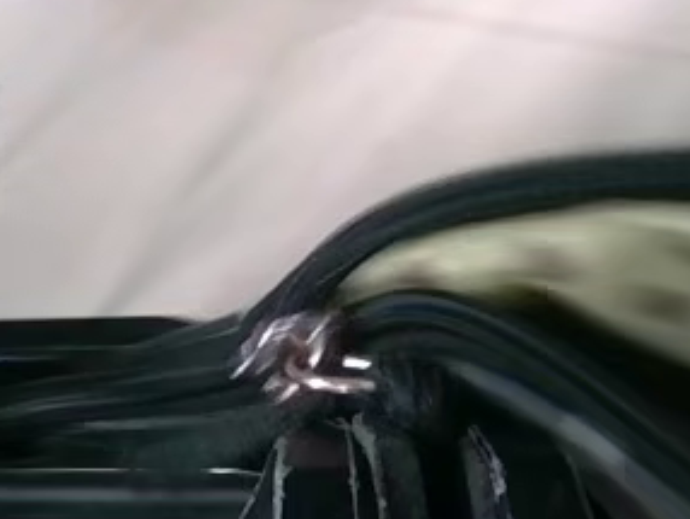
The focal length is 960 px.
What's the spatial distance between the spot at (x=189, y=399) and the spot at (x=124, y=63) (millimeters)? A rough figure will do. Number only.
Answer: 291
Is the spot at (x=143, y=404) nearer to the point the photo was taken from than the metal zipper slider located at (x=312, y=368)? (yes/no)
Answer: No.
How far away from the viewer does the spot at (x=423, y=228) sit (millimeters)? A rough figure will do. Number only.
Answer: 84
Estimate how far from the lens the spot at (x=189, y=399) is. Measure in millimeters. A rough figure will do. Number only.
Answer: 110
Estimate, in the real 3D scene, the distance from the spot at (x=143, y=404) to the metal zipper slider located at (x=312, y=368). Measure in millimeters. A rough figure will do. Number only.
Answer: 33
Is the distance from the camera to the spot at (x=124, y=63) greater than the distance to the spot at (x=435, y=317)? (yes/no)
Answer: Yes.
